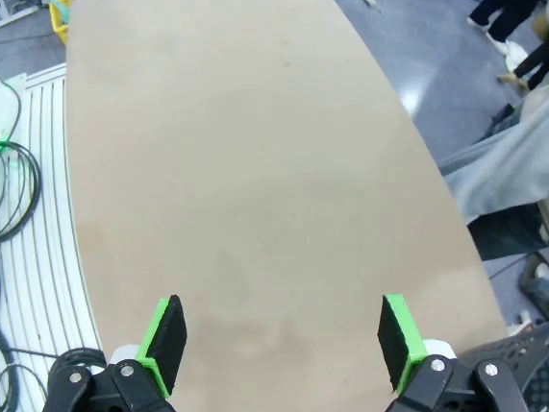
Could you estimate how far point (187, 117) is from the camera? In m, please. Digits only.
0.537
What distance is there between point (322, 271) and point (187, 117)? In m, please. Digits only.
0.315
Check if point (142, 4) is closer to camera than point (322, 271).
No
Depth estimate for point (461, 94), please. In m, please. Digits only.
1.861
Is point (174, 51) less than 1.4 meters from the camera?
Yes
